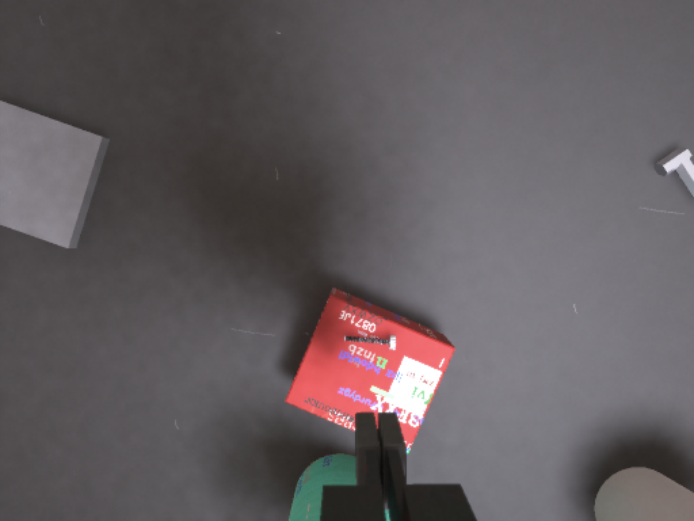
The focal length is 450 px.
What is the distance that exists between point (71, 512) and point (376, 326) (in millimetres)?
220

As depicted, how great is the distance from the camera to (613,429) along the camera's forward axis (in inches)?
10.19

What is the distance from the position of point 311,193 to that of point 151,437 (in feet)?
0.56

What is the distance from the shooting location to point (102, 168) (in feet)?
0.83

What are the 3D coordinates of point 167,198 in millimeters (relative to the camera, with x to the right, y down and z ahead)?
(-102, -35, 254)

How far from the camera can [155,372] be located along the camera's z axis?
0.858ft

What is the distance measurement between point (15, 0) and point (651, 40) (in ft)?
1.15

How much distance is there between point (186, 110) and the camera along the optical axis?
25.1cm

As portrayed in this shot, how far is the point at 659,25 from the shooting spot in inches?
9.57

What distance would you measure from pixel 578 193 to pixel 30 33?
0.32 meters

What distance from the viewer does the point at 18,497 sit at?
0.27 meters

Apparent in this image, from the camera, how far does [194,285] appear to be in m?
0.26

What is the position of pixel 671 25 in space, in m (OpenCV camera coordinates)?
(0.177, -0.128, 0.243)

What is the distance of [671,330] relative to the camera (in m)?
0.25

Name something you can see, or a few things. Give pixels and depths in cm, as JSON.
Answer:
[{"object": "tile", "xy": [46, 175], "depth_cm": 24.7}, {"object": "box", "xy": [370, 367], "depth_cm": 22.7}, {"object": "hex key", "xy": [679, 166], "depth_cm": 24.2}, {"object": "bolt", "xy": [374, 341], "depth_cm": 22.1}]
